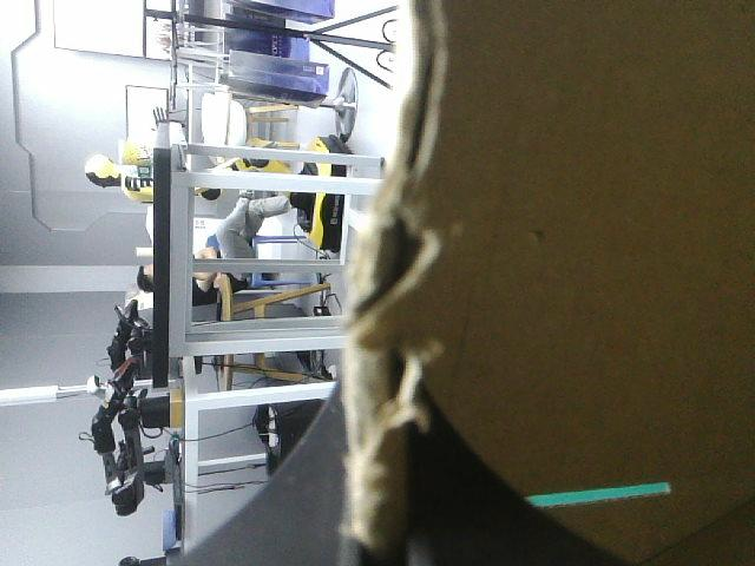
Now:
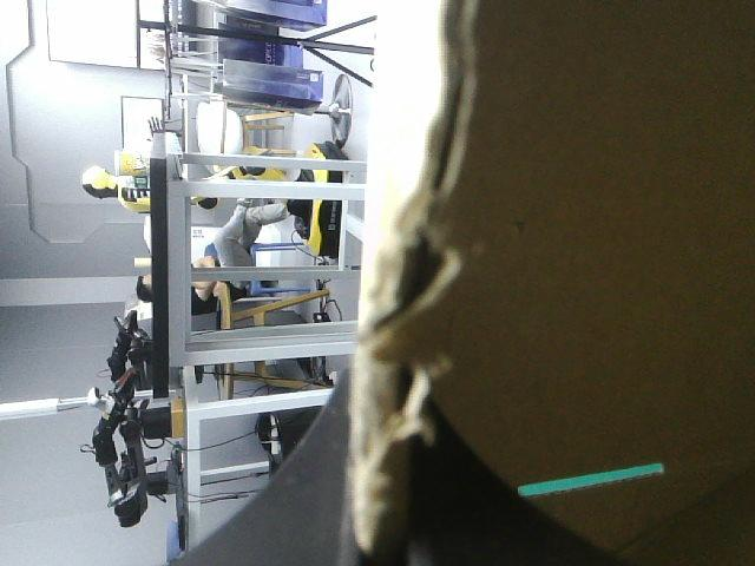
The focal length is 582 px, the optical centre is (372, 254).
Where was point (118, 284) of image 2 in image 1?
[119, 273]
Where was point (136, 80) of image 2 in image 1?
[141, 70]
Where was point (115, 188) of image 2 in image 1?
[118, 177]
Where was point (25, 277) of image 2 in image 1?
[26, 264]
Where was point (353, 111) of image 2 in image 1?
[358, 105]
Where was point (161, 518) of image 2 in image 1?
[157, 507]
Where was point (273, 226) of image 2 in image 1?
[275, 219]
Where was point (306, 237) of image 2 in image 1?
[308, 230]
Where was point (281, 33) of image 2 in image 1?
[287, 25]
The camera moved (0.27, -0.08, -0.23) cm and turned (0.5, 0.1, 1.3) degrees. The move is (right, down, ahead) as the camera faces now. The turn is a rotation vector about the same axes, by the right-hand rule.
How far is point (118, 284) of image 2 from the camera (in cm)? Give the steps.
Same point in image 1: (119, 273)
Lens distortion: small
Without the rotation = (119, 273) rotated by (-0.5, -0.1, -1.3) degrees = (118, 284)
Shift in x = 118 − 118 = 0 px, too small to triangulate
Estimated depth ≈ 456.6 cm
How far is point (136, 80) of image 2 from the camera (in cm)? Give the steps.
Same point in image 1: (141, 70)
Lens distortion: small
Without the rotation = (141, 70) rotated by (-0.5, -0.1, -1.3) degrees = (136, 81)
Shift in y = 81 − 80 = 1 px, too small to triangulate
Estimated depth ≈ 394.6 cm
